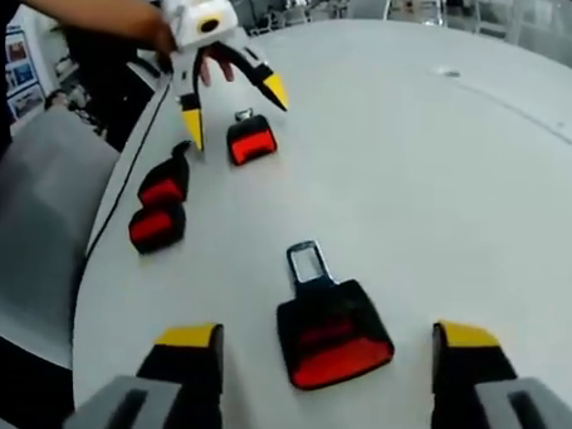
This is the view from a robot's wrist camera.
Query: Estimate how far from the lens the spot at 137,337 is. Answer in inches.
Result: Approximately 6.3 in.
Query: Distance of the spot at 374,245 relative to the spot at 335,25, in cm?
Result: They're about 128.4 cm apart.
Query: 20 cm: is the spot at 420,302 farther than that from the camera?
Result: no
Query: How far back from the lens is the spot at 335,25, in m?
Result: The depth is 1.034 m.
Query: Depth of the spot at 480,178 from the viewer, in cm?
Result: Around 17.9 cm.
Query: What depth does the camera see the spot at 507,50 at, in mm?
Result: Somewhere near 451 mm.
